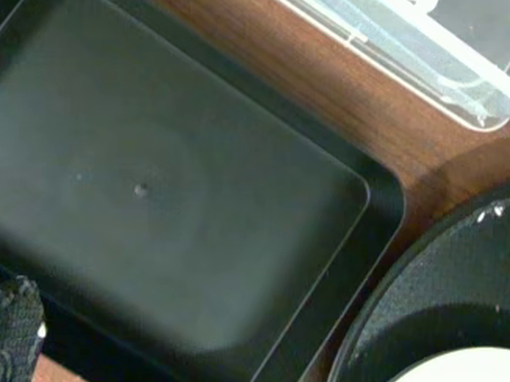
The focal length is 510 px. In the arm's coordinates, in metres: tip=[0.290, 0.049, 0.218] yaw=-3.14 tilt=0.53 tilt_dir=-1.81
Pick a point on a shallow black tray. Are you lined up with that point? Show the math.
Shallow black tray: at (71, 154)
Going straight down, the gripper lands at: (240, 196)
Offset right in the image ≈ -0.102 m
Offset up in the image ≈ 0.024 m
Image right, in the arm's axes = (cos(yaw), sin(yaw)) = (cos(-3.14), sin(-3.14)) = (-1.000, -0.002)
Image up, in the arm's axes = (-sin(yaw), cos(yaw)) = (0.002, -1.000)
Move = offset right × image right + offset up × image up = -0.102 × (-1.000, -0.002) + 0.024 × (0.002, -1.000) = (0.102, -0.024) m
New position = tip + move = (0.290, 0.049) + (0.102, -0.024) = (0.392, 0.025) m
Length of the move = √(0.102² + (-0.024)²) = 0.105 m
Lined up (within 0.02 m)? 0.105 ≥ 0.02, so no
